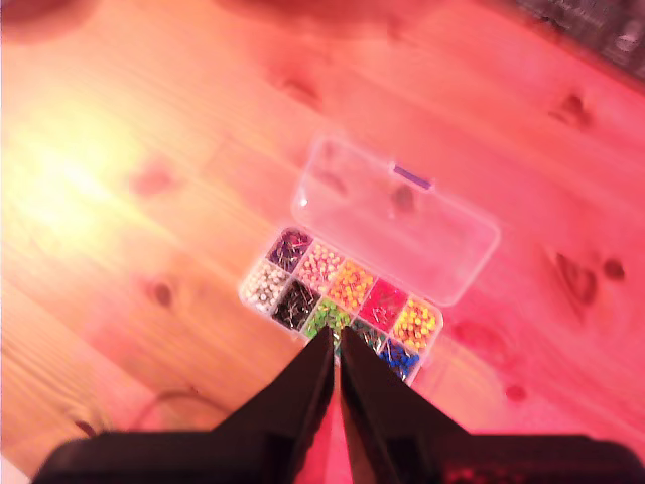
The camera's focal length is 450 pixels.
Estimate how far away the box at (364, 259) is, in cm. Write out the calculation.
Actual span ≈ 12.3 cm
Endpoints: (295, 224), (452, 304)
Apparent span = √((452 − 295)² + (304 − 224)²) = 176 px
Distance from the camera = focal length × actual span ÷ apparent span = 450 × 12.3 ÷ 176 = 31.4 cm
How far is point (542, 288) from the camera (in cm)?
31.2
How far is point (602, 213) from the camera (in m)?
0.324
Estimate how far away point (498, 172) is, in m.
0.335
